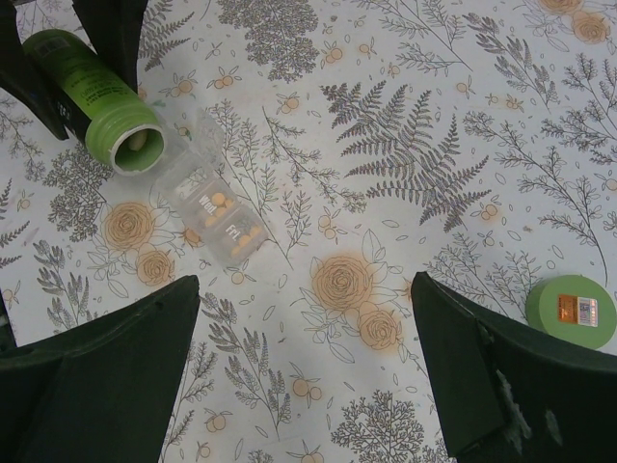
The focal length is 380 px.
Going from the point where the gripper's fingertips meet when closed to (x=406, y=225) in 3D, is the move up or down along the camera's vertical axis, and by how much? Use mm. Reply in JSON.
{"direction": "up", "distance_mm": 27}

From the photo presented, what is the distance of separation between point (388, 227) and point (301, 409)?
14.2cm

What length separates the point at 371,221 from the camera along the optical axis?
0.284 meters

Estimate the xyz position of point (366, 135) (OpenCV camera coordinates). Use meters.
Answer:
(0.046, -0.080, 0.302)

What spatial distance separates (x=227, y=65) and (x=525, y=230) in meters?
0.275

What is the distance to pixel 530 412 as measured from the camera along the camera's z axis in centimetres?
7.1

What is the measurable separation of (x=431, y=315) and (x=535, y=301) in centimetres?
16.8

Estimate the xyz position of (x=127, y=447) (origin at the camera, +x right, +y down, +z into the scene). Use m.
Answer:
(-0.044, 0.052, 0.092)

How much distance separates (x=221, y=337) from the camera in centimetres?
26.9

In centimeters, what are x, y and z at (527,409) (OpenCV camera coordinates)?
(4.2, 3.3, 7.2)

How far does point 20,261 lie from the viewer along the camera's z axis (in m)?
0.291

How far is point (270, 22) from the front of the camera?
334 millimetres

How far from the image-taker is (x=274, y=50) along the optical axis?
0.326 meters

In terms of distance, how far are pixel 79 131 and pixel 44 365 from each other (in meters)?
0.214

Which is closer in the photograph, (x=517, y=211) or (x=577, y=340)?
(x=577, y=340)

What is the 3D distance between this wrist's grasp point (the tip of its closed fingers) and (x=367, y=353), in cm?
13.5

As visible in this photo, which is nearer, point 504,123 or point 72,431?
point 72,431

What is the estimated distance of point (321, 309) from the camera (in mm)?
271

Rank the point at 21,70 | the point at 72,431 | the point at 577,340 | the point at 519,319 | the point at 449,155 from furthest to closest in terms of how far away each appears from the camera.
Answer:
the point at 449,155 > the point at 519,319 > the point at 577,340 > the point at 21,70 > the point at 72,431

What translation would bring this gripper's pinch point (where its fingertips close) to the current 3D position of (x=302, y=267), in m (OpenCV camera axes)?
(-0.003, 0.004, 0.129)

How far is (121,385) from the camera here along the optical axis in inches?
3.49

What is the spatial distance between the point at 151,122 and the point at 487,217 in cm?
24.4

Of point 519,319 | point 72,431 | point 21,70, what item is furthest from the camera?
point 519,319

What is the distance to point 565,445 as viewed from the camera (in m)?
0.064

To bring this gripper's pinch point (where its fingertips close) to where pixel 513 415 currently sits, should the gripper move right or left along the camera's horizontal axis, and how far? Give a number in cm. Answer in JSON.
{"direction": "right", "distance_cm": 4.3}

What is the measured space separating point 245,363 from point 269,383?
0.022m

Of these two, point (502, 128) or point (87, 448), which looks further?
point (502, 128)
